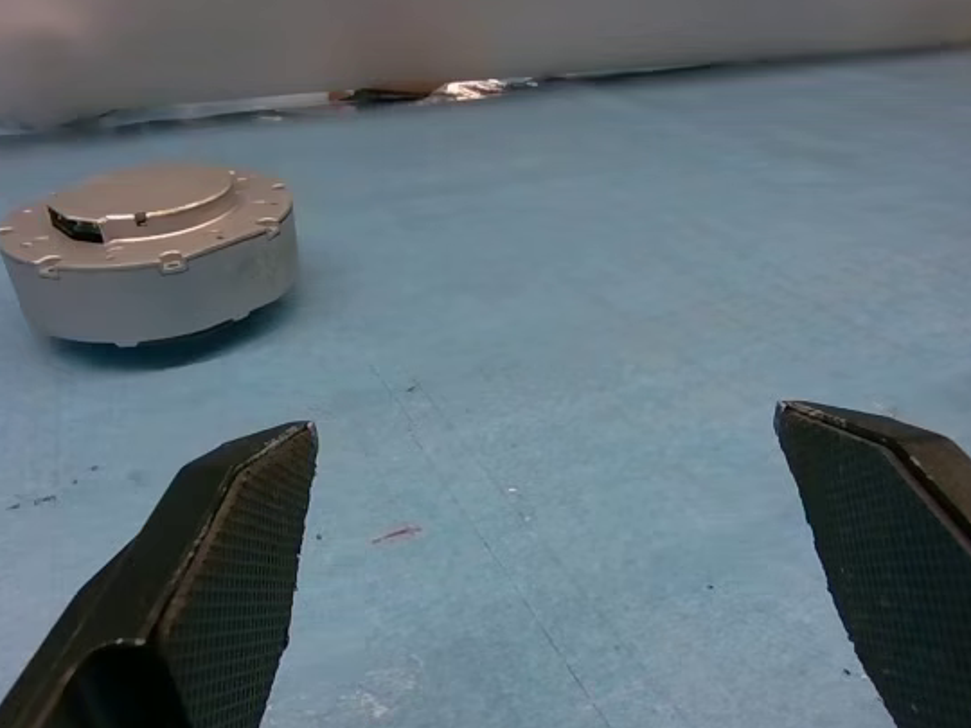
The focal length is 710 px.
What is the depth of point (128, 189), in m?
0.266
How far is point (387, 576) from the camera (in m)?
0.184
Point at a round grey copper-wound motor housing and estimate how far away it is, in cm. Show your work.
Location: (133, 256)
Opposite edges: (12, 281), (294, 224)
Span in pixels = sqrt((294 - 12)**2 + (281 - 224)**2) = 288 px
True span ~ 10.2 cm
Depth = focal length * true span / span in pixels = 710 * 10.2 / 288 = 25.1 cm
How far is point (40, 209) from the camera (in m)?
0.276
